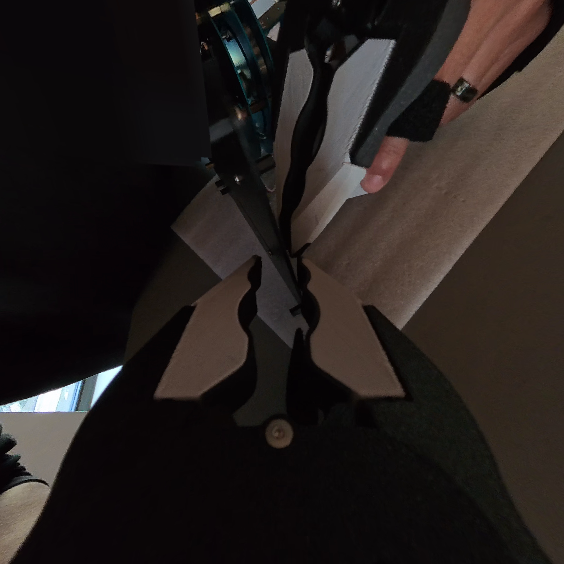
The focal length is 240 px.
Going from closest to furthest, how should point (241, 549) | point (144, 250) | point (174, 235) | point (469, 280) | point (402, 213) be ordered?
point (241, 549), point (469, 280), point (402, 213), point (144, 250), point (174, 235)

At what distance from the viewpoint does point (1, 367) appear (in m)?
0.208

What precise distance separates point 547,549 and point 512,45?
21.7 cm

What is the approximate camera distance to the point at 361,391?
64 mm

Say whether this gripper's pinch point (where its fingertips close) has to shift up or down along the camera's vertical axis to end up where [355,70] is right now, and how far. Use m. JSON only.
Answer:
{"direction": "up", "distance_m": 0.071}

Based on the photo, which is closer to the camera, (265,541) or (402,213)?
(265,541)

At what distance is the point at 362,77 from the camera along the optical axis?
3.72 inches

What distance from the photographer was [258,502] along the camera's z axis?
0.138 feet

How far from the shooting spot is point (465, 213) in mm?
148

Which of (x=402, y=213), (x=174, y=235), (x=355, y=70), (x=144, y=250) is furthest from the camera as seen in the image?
(x=174, y=235)

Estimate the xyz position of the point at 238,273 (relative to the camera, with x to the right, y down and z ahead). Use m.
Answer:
(-0.021, -0.004, 0.115)

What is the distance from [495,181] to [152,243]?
308 millimetres

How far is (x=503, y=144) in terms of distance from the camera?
0.156 m

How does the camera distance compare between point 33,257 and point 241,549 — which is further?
point 33,257

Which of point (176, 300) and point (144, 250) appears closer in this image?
point (176, 300)

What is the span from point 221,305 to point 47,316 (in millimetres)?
223

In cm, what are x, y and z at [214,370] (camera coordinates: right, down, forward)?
(-2.0, 2.6, 6.9)

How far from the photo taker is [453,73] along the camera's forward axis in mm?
108

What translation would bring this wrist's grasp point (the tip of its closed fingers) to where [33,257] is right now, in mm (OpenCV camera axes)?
(-197, -4, 36)

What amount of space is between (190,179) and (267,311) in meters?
0.248

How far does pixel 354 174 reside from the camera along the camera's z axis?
0.364 feet

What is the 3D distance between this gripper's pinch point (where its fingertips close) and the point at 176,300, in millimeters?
137

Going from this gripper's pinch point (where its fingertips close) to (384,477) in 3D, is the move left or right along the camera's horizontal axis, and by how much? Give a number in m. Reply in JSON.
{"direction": "right", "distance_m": 0.020}

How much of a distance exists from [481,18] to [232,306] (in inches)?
6.20

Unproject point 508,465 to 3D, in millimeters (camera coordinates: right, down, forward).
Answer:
(93, 75, 97)

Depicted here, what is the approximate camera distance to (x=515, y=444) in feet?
0.324
